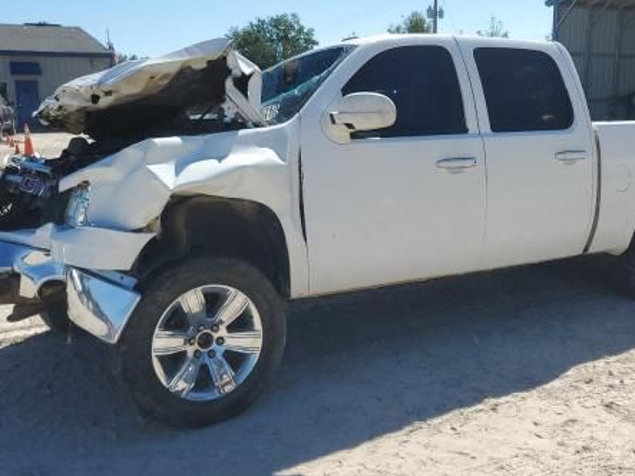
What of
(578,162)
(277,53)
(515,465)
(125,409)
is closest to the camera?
(515,465)

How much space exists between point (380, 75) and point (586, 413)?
7.63 ft

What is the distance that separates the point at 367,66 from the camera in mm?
4356

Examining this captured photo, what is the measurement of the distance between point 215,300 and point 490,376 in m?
1.79

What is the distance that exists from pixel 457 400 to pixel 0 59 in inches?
1443

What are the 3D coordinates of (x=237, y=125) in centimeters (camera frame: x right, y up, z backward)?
(-48, 67, -422)

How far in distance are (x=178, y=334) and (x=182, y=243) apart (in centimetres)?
50

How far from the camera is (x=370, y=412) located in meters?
3.92

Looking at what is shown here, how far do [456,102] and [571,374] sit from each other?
1.88m

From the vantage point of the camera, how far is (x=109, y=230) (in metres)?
3.53

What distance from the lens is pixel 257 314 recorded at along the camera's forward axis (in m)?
3.85

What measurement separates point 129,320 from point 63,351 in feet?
5.39

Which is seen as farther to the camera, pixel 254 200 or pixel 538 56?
pixel 538 56

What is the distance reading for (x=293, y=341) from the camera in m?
5.05

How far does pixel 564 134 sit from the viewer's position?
499cm

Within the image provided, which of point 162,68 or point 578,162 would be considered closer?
point 162,68

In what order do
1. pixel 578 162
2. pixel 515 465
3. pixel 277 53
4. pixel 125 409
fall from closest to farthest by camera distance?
pixel 515 465, pixel 125 409, pixel 578 162, pixel 277 53

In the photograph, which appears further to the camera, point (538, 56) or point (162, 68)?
point (538, 56)

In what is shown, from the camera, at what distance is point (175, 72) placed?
395cm

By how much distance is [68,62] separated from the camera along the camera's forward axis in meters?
36.9

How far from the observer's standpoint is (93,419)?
393 cm

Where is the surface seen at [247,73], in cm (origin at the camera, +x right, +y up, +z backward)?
(-40, 94, -406)

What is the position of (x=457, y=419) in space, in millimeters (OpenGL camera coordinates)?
(762, -984, -3805)
